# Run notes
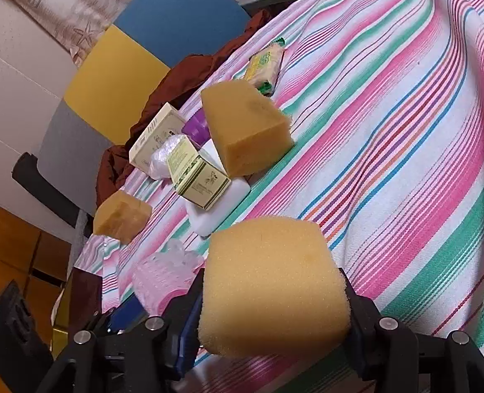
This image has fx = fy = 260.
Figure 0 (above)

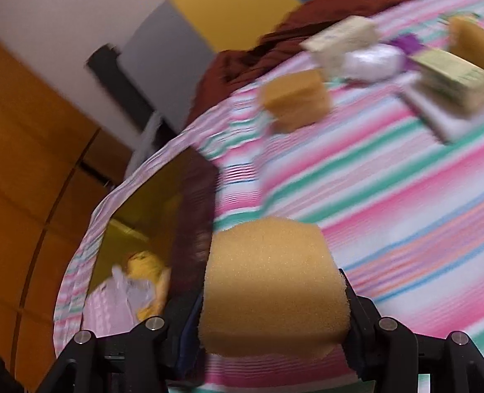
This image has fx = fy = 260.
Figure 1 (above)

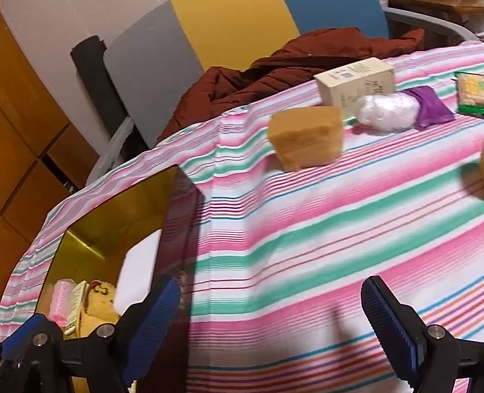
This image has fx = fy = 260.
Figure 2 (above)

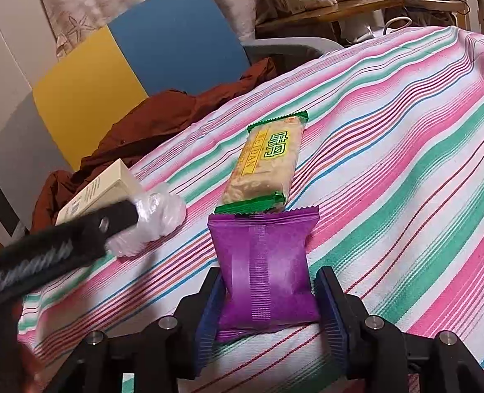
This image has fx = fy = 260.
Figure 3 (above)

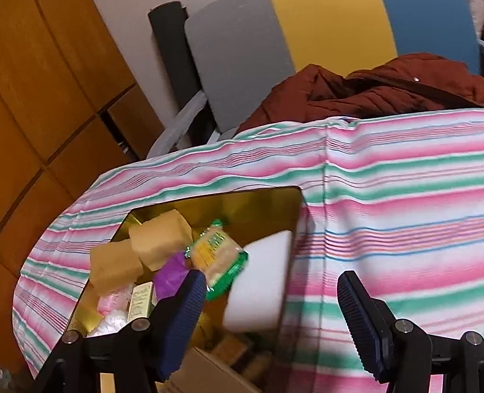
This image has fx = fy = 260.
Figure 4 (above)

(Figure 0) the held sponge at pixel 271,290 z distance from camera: 8 centimetres
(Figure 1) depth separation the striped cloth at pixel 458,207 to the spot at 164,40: 75 centimetres
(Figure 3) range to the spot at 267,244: 12 centimetres
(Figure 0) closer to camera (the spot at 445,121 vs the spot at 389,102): The spot at 445,121
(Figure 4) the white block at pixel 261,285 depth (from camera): 20 centimetres
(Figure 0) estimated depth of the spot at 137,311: 19 centimetres
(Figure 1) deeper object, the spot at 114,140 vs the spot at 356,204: The spot at 114,140
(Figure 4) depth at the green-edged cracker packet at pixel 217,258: 24 centimetres
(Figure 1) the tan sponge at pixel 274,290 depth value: 8 centimetres
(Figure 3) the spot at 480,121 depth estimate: 13 centimetres
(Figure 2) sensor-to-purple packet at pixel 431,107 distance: 21 centimetres
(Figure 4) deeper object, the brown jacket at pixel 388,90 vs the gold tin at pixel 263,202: The brown jacket
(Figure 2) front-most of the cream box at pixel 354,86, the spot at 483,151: The spot at 483,151
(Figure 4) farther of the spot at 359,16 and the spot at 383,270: The spot at 359,16
